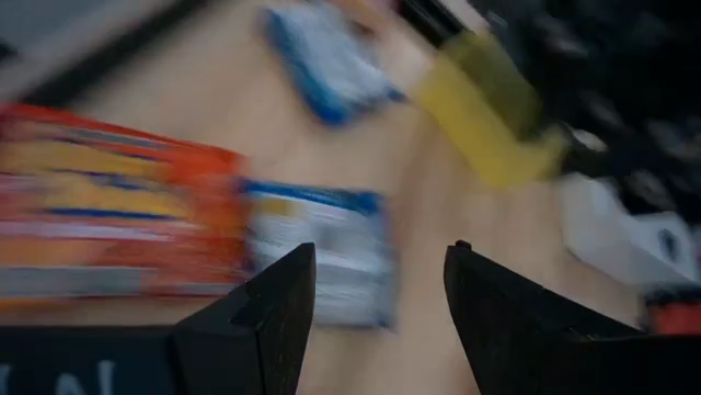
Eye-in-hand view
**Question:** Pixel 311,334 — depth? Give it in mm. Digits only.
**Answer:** 260

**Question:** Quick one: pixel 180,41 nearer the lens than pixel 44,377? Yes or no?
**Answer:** no

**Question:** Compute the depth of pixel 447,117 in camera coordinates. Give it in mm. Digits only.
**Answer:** 424

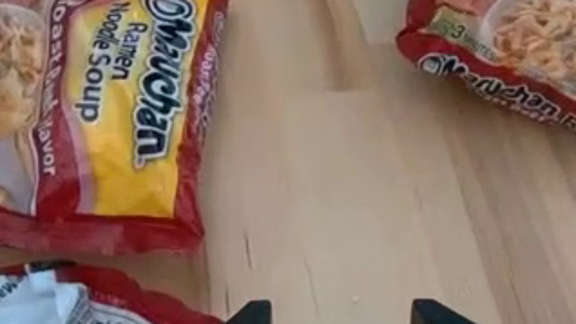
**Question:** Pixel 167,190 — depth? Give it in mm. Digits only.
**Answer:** 198

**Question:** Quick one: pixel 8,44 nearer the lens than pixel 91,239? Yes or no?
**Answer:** no

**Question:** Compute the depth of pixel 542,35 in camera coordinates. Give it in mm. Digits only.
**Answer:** 234

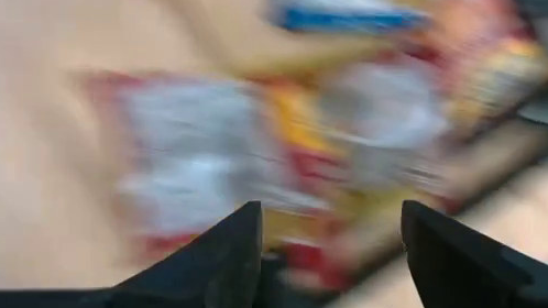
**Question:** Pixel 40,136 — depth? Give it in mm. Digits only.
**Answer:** 295

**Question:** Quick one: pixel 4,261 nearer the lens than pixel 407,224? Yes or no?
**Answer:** no

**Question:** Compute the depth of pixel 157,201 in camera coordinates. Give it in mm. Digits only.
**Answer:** 309

